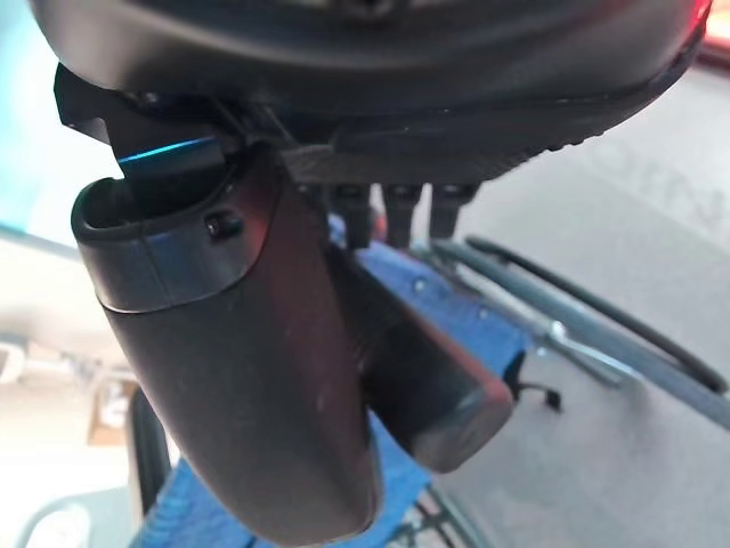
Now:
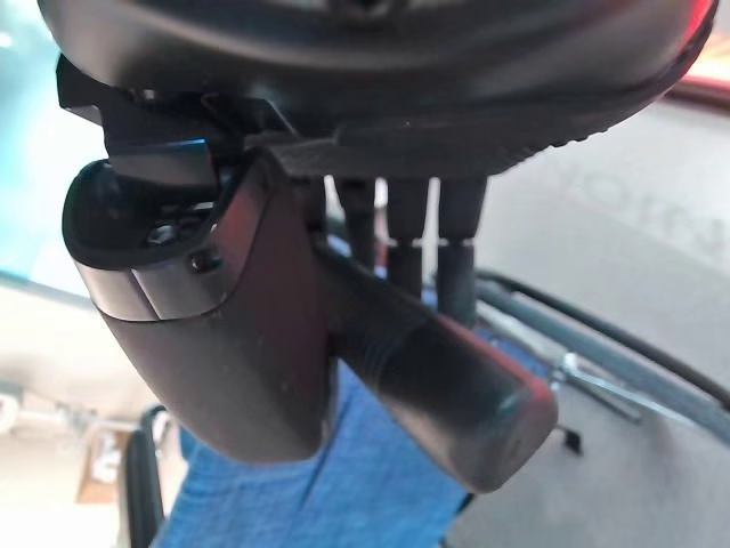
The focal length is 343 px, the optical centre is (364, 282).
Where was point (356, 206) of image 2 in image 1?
moved
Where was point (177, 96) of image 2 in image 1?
on the gripper
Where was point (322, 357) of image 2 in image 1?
on the gripper
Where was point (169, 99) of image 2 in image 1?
on the gripper
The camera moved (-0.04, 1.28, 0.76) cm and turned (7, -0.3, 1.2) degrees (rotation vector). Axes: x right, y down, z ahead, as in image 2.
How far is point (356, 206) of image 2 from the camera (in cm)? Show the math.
Match in image 1: it moved, so can't triangulate
Depth ~ 11.9 cm
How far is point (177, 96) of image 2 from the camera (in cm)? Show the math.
Match in image 1: it moves with the camera, so can't triangulate
Depth ~ 5.3 cm
